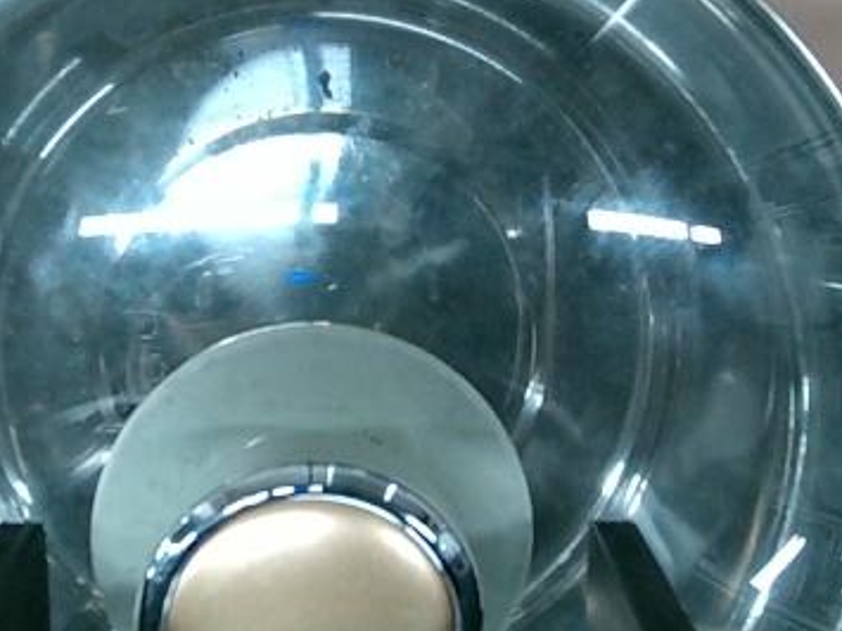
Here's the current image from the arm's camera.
The in-plane displacement between the gripper axis and the lid at (x=235, y=77) amounts to 2 centimetres left and 8 centimetres up.
In camera coordinates, the tan knob at (x=309, y=622) has a depth of 12 centimetres.
The approach-axis offset between the TCP and the lid at (x=235, y=77) is 4 centimetres.
